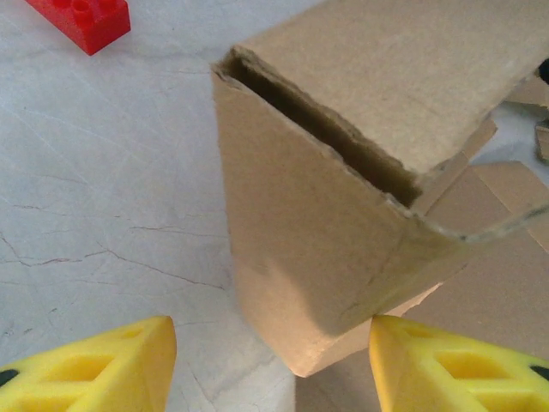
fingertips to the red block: left 0.095 m, then up 0.082 m, then forward 0.134 m
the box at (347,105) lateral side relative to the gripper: right
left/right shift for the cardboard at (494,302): right 0.146 m
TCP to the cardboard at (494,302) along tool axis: 0.099 m
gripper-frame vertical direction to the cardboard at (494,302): down
